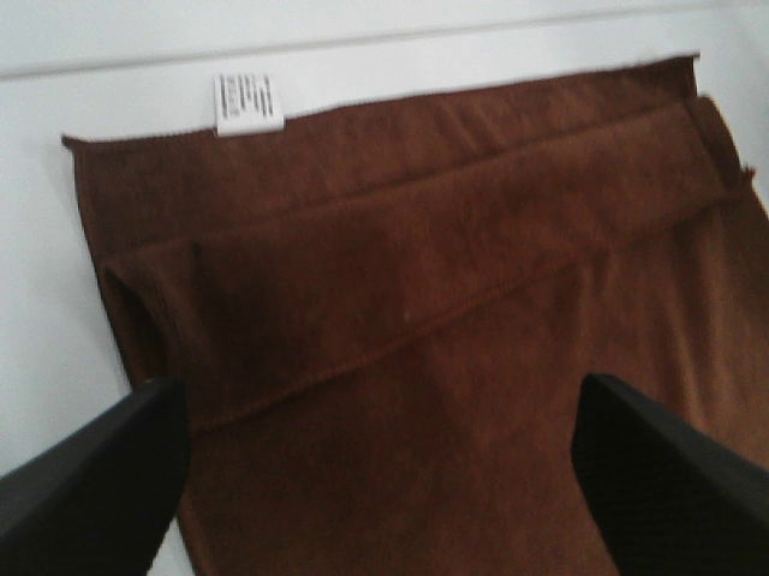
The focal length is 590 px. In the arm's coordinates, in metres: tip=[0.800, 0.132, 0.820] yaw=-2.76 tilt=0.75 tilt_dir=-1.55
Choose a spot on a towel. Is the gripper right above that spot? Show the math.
Towel: at (433, 361)
Going straight down, the gripper lands at: (289, 435)
Error right in the image ≈ 0.055 m
Error up in the image ≈ 0.030 m
Image right, in the arm's axes = (cos(yaw), sin(yaw)) = (cos(-2.76), sin(-2.76)) = (-0.928, -0.372)
Image up, in the arm's axes = (-sin(yaw), cos(yaw)) = (0.372, -0.928)
Move = error right × image right + error up × image up = 0.055 × (-0.928, -0.372) + 0.030 × (0.372, -0.928) = (-0.040, -0.048) m
New position = tip + move = (0.800, 0.132) + (-0.040, -0.048) = (0.760, 0.084) m
Length of the move = √((-0.040)² + (-0.048)²) = 0.062 m
Lined up (within 0.02 m)? 0.062 ≥ 0.02, so no
